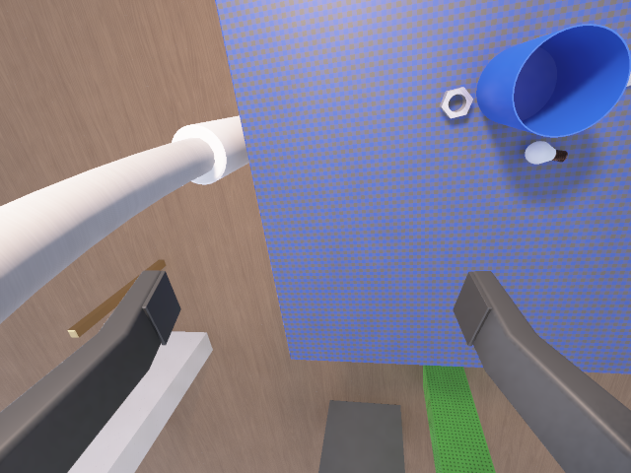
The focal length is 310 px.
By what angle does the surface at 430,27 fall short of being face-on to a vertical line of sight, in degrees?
roughly 0°
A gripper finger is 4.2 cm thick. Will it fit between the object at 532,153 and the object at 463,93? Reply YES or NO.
YES
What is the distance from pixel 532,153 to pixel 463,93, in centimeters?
roughly 11.5 cm
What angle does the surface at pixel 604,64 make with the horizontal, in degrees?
roughly 90°
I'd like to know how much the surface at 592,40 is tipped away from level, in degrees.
roughly 90°
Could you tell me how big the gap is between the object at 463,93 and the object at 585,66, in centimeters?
roughly 0.8 cm
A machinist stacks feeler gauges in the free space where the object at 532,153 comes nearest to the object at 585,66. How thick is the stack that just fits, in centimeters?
roughly 2.8 cm
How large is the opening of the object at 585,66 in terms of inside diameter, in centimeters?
roughly 8.7 cm
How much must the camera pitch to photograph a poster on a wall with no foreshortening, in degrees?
roughly 63°
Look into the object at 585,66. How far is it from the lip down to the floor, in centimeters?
roughly 11.8 cm
